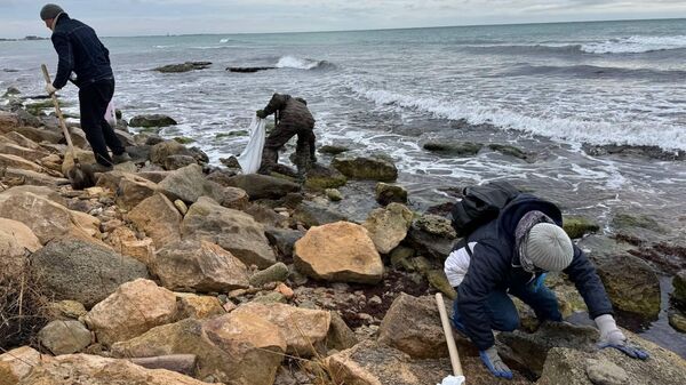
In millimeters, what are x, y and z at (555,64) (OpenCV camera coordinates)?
(10197, -6157, 23766)

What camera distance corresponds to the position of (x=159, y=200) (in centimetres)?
485

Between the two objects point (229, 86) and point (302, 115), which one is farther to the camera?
point (229, 86)

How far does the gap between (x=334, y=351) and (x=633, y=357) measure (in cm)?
169

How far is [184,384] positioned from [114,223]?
2.96 m

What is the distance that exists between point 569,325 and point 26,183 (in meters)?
5.52

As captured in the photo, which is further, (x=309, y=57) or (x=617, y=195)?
(x=309, y=57)

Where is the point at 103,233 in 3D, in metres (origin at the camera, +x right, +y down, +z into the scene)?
(-2.14, 0.37, 4.42)

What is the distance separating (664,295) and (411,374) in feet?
10.3

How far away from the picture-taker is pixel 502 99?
14586 mm

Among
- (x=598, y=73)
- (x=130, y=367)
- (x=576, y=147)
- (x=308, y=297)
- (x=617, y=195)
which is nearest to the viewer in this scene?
(x=130, y=367)

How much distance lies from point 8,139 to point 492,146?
8.58 m

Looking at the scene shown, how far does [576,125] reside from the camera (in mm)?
10922

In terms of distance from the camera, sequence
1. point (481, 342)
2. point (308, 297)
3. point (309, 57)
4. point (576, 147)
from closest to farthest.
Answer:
point (481, 342) → point (308, 297) → point (576, 147) → point (309, 57)

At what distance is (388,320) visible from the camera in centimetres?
308

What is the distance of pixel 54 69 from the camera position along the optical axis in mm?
32625

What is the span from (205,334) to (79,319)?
0.85 meters

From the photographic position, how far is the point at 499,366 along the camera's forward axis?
2.83 metres

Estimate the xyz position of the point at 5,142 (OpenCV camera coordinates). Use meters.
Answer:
(-4.84, -0.72, 7.08)

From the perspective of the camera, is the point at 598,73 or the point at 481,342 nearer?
the point at 481,342

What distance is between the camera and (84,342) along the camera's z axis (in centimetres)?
275

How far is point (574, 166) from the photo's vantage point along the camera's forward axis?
8.77 metres

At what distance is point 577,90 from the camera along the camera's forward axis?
1590cm
